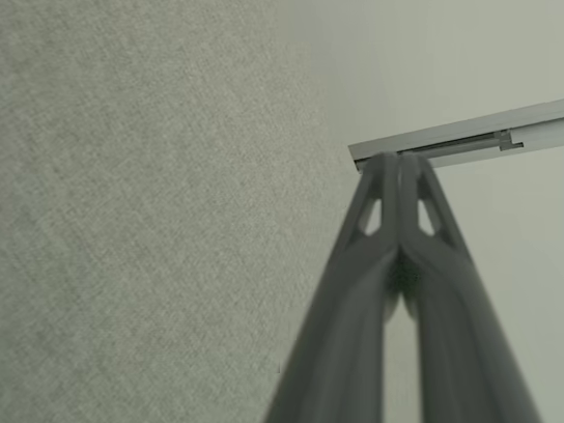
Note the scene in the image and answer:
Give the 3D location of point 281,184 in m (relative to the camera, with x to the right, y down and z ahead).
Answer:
(0.000, -0.016, 0.304)

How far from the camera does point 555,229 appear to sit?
27.95 inches

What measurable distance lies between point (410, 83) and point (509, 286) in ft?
1.253

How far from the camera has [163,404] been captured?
0.695 feet

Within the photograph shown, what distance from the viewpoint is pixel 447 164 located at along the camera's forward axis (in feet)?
2.373

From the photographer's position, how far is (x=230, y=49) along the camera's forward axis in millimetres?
283

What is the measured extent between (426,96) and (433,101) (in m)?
0.012

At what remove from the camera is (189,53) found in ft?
0.822

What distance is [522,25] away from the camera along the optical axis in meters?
0.573

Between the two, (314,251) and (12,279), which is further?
(314,251)

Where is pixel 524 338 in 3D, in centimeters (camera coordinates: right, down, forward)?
(40.7, 22.2, 83.6)

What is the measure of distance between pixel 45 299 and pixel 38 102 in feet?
0.204

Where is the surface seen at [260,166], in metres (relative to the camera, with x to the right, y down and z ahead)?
(-0.011, -0.025, 0.290)

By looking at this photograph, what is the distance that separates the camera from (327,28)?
0.675 m

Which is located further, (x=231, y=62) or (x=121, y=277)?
(x=231, y=62)

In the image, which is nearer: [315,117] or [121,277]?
[121,277]

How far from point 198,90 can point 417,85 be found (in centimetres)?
48.6

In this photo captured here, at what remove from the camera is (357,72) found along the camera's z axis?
69.2 centimetres

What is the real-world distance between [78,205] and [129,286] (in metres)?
0.034

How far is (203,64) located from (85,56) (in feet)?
0.225

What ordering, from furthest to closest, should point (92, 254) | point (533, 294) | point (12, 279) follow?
point (533, 294), point (92, 254), point (12, 279)

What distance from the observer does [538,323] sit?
0.813 m

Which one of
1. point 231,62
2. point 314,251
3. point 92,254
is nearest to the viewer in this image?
point 92,254
